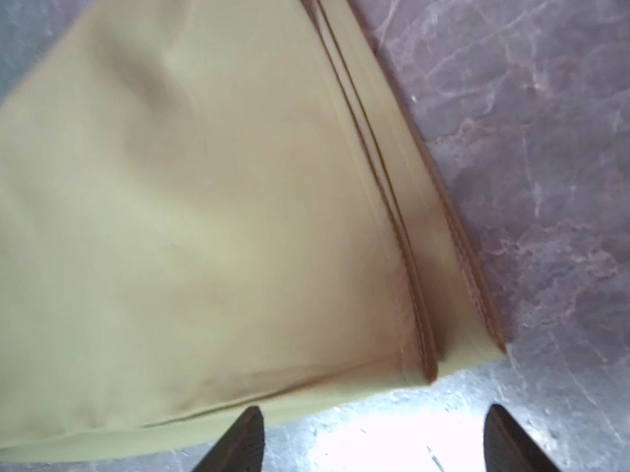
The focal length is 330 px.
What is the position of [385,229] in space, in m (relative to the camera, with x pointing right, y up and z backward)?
(0.031, 0.003, -0.140)

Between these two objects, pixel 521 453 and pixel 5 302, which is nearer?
pixel 521 453

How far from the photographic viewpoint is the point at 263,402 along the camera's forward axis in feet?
0.547

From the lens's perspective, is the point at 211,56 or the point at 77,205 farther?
the point at 77,205

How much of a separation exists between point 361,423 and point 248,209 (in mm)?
104

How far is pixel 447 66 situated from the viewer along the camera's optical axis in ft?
0.427

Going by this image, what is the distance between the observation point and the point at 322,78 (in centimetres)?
15.4

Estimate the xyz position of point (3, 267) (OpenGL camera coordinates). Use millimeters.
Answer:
(-197, -19, -252)

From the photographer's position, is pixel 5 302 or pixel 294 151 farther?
pixel 5 302

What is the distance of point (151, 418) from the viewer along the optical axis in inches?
7.72

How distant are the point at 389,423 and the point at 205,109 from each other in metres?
0.161

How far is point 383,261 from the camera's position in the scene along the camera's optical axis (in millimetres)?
140

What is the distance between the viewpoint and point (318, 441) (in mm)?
160

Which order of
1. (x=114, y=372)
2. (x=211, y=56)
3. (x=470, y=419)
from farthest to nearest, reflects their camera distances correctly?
(x=114, y=372)
(x=211, y=56)
(x=470, y=419)

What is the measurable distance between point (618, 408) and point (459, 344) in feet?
0.187

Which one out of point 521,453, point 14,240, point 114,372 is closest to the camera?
point 521,453

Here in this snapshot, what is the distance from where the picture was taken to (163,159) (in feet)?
0.580

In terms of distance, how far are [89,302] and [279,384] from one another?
0.121m

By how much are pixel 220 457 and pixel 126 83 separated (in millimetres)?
195

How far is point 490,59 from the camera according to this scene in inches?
4.81

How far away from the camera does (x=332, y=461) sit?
157 millimetres

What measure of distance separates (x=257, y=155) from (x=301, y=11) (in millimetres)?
67

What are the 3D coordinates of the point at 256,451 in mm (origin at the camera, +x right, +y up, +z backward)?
(-15, -55, -94)
